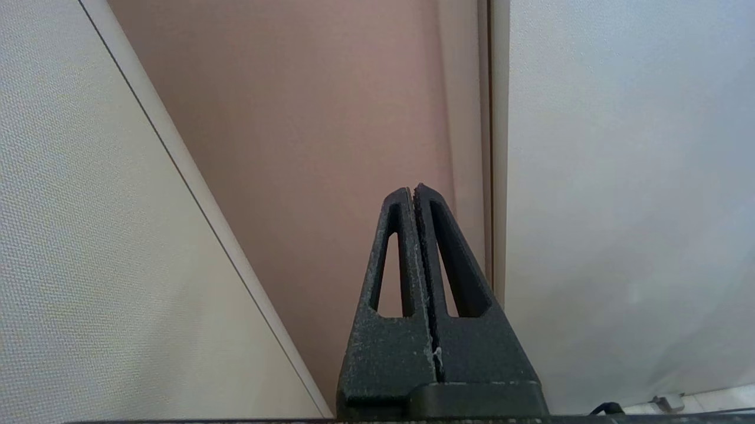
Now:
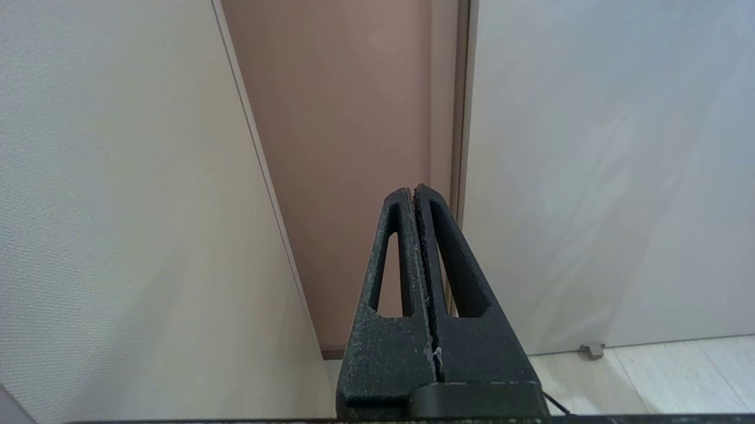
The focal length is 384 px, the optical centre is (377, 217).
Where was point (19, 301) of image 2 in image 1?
out of view
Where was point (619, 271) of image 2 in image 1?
[700, 316]
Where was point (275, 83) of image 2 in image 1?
[247, 150]
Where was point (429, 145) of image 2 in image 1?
[451, 200]
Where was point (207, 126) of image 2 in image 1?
[131, 273]
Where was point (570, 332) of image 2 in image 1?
[639, 383]
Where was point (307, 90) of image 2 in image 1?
[288, 154]
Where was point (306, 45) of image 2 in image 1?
[278, 100]
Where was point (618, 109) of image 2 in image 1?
[701, 133]
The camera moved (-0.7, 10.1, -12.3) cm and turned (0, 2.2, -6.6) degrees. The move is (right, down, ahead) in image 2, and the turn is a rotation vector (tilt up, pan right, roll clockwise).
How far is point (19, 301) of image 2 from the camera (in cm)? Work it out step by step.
Same point in image 1: out of view, so can't triangulate
Depth by eye ~ 16.5 cm
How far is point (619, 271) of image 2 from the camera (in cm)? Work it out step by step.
Same point in image 1: (700, 316)
Lens distortion: small
With the camera's turn undone = (700, 316) rotated by (0, -2.2, 6.6) degrees = (663, 348)
Shift in y = 348 - 271 = 77 px
Pixels from centre = 348 - 217 = 131 px
Depth = (focal length * move down - pixels from centre * move ahead) / shift = (384 * 10.1 - 131 * (-12.3)) / 77 = (3878.4 - (-1611.3)) / 77 = 5489.7 / 77 = 71.3 cm
